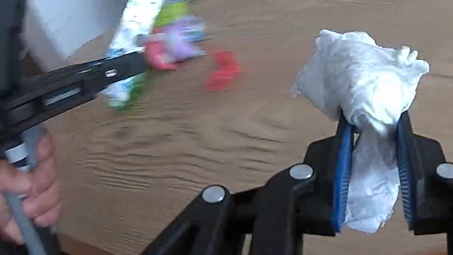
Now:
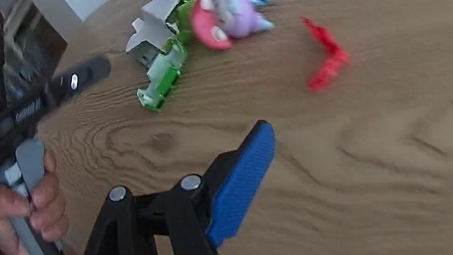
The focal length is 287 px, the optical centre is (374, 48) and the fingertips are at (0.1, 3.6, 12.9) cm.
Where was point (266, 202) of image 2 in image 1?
[174, 161]
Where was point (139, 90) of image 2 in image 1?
[111, 99]
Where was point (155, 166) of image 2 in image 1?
[119, 148]
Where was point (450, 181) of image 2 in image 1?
[287, 145]
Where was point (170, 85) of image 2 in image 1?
[134, 94]
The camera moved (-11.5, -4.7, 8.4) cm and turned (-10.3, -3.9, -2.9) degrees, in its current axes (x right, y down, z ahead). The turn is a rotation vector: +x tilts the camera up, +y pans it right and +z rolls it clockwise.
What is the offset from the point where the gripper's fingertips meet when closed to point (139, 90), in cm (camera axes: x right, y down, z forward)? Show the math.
Same point in image 1: (111, 99)
Lens distortion: too large to triangulate
Estimated depth ~ 21.9 cm
Right of the camera ~ -24.3 cm
Down from the camera ~ 4.4 cm
Offset = (right, down, depth) - fingertips = (-24.3, 4.4, 21.9) - (0.1, 3.6, 12.9) = (-24.4, 0.8, 9.0) cm
Between the fingers? no
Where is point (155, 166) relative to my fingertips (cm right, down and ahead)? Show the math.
Same point in image 1: (119, 148)
Lens distortion: too large to triangulate
Estimated depth ~ 20.0 cm
Right of the camera ~ -21.4 cm
Down from the camera ~ 11.5 cm
Offset = (right, down, depth) - fingertips = (-21.4, 11.5, 20.0) - (0.1, 3.6, 12.9) = (-21.5, 7.9, 7.1) cm
Between the fingers? no
